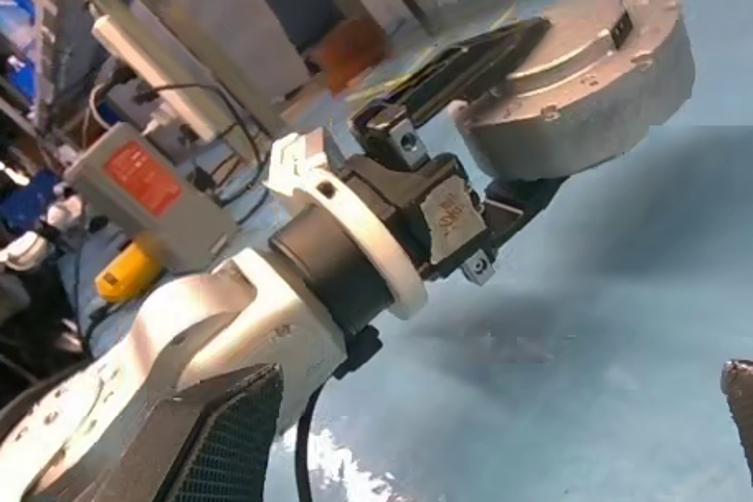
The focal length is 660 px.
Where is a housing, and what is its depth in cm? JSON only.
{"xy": [578, 71], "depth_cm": 22.2}
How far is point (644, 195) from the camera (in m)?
0.308
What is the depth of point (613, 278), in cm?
28.1
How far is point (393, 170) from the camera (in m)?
0.232
